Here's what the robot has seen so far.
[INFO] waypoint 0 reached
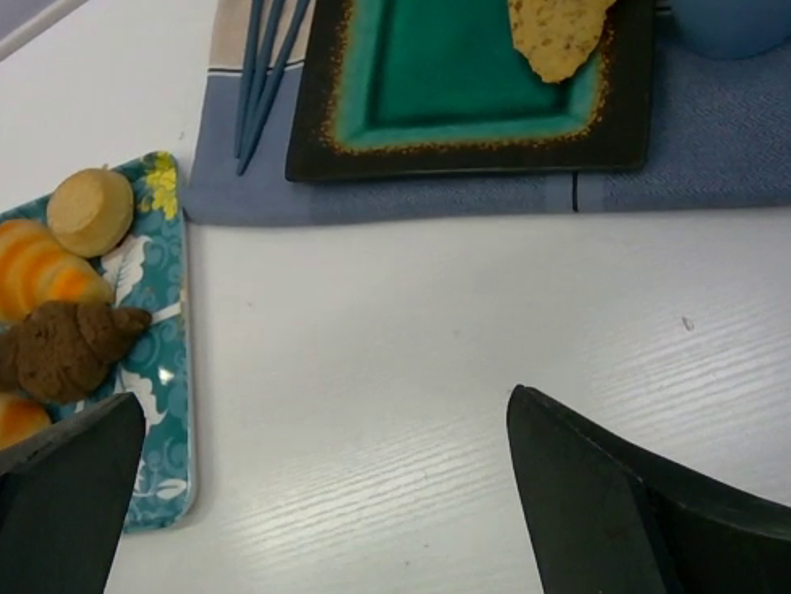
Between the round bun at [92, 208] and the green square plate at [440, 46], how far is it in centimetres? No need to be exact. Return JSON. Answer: {"estimate_cm": 26}
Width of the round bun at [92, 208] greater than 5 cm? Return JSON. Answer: {"estimate": true}
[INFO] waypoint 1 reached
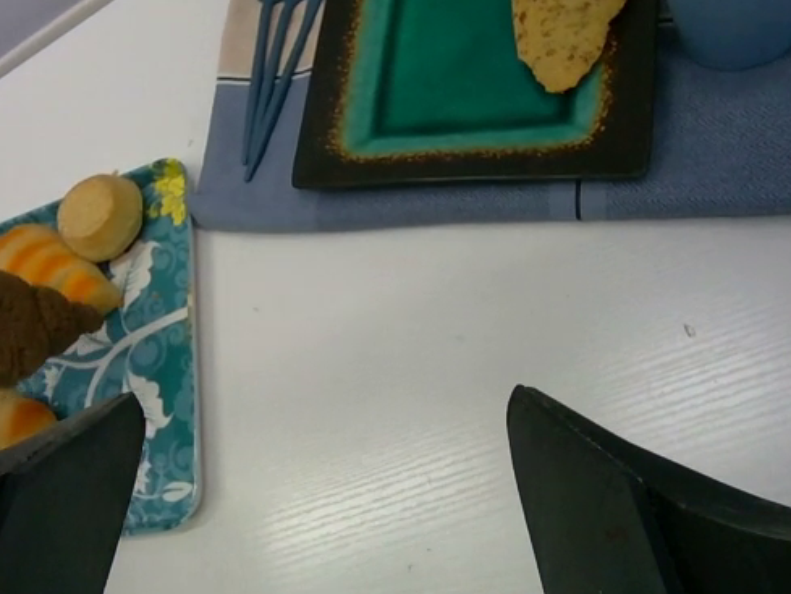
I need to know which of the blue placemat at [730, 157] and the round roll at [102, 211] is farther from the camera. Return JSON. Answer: {"estimate": "round roll"}
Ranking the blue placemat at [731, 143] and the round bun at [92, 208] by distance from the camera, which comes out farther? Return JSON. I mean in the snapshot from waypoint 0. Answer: {"estimate": "round bun"}
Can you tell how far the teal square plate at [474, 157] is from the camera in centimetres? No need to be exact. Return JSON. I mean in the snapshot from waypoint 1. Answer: {"estimate_cm": 36}
